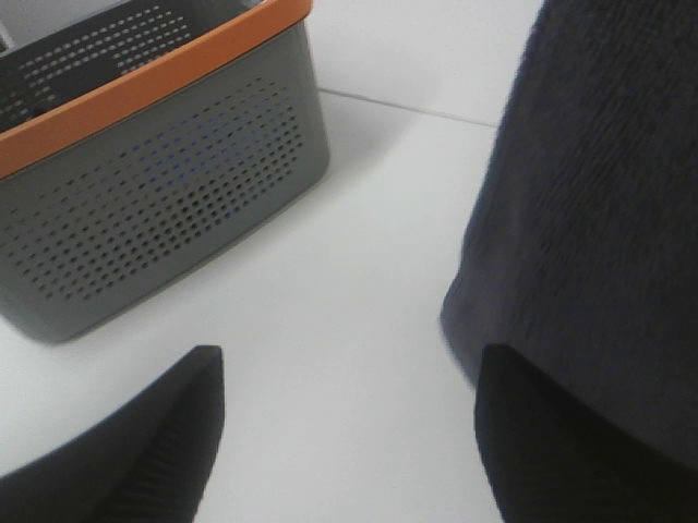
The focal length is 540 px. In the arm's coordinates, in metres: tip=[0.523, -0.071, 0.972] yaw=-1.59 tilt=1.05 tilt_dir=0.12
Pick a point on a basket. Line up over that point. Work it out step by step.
Basket: pixel (165, 218)
Where the gripper would land: below the image
Offset right in the image ≈ -0.192 m
Offset up in the image ≈ 0.241 m
Image right, in the arm's axes = (cos(yaw), sin(yaw)) = (cos(-1.59), sin(-1.59)) = (-0.019, -1.000)
Image up, in the arm's axes = (-sin(yaw), cos(yaw)) = (1.000, -0.019)
Move = offset right · image right + offset up · image up = -0.192 · (-0.019, -1.000) + 0.241 · (1.000, -0.019) = (0.245, 0.187) m
Target = tip + move = (0.523, -0.071) + (0.245, 0.187) = (0.768, 0.116) m
Length of the move = √(0.245² + 0.187²) = 0.308 m
Already lined up (within 0.02 m)? 0.308 ≥ 0.02, so no
